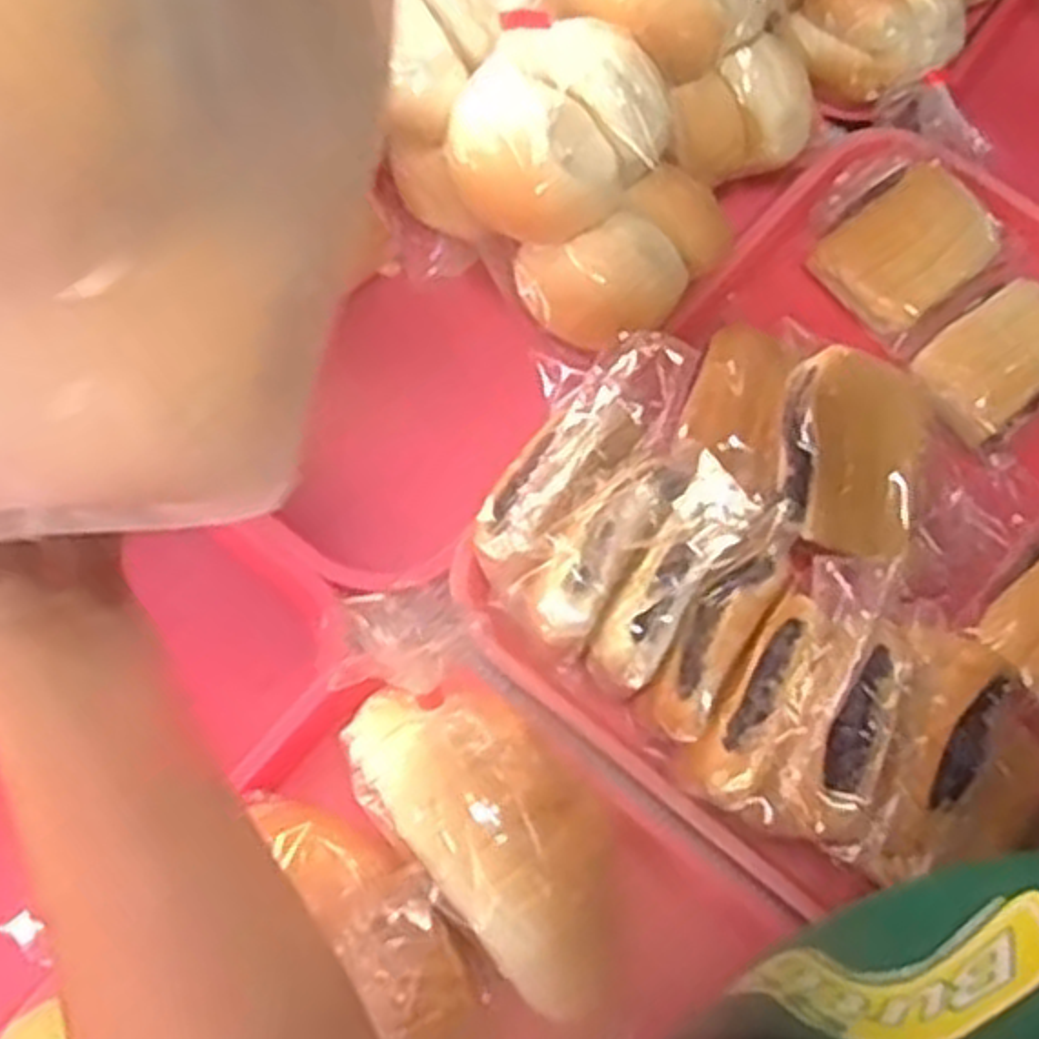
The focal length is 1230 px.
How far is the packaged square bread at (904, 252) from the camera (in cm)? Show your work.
Edge pixels: (843, 305), (971, 190)
Real size ≈ 9.9 cm
Size in pixels = sqrt((971 - 843)^2 + (305 - 190)^2) = 172 px
Distance = focal length * real size / size in pixels = 1230 * 9.9 / 172 = 70.8 cm
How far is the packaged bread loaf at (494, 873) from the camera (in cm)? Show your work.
Edge pixels: (369, 696), (608, 996)
Real size ≈ 15.8 cm
Size in pixels = sqrt((608 - 369)^2 + (996 - 696)^2) = 384 px
Distance = focal length * real size / size in pixels = 1230 * 15.8 / 384 = 50.6 cm
